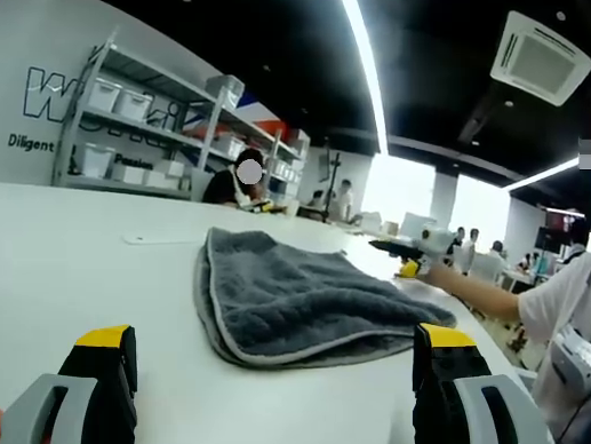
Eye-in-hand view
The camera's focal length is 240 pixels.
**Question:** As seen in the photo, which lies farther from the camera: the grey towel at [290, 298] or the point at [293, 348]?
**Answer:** The grey towel at [290, 298].

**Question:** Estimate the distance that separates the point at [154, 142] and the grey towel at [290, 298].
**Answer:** Roughly 9.9 ft.

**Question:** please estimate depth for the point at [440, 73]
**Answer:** Roughly 7.6 ft.

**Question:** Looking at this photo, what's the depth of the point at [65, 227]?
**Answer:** Roughly 0.9 ft.

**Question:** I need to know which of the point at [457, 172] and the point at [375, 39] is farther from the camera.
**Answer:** The point at [457, 172].

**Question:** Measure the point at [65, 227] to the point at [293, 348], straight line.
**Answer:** Roughly 1.3 ft.

